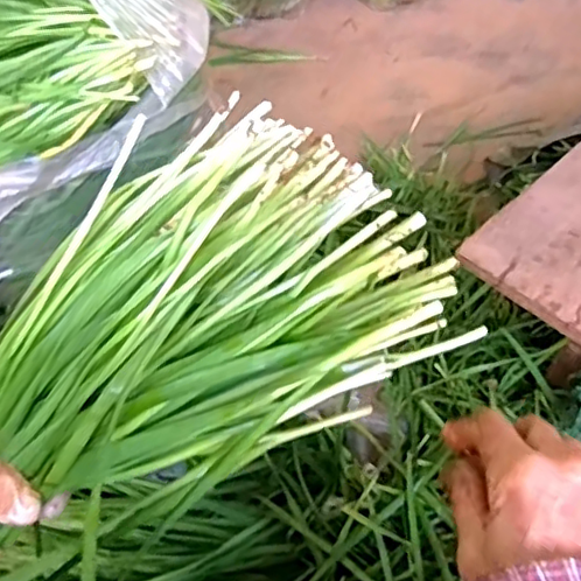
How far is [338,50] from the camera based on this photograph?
1.346m

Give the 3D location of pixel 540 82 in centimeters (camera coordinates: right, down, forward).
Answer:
(49.4, -41.2, 125.6)

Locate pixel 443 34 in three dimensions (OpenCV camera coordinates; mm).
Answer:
(323, -538, 1345)

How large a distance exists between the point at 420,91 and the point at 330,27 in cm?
28.1

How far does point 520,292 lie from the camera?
52.3 cm

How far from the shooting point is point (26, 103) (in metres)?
0.531

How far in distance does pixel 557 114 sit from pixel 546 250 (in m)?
0.767

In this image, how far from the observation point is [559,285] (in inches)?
20.56

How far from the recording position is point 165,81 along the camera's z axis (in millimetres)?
561

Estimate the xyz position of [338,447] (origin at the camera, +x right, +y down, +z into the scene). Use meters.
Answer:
(0.051, 0.149, 0.683)

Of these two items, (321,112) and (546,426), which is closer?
(546,426)

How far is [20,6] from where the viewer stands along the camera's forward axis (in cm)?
59.4

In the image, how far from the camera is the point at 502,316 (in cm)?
82.1

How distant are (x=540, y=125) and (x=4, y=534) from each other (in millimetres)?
1078

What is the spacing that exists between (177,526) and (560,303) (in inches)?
16.79

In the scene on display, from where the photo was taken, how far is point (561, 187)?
583 mm

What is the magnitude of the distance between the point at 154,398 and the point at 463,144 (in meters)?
0.940

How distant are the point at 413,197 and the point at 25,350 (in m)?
0.593

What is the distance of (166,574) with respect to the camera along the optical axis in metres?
0.675
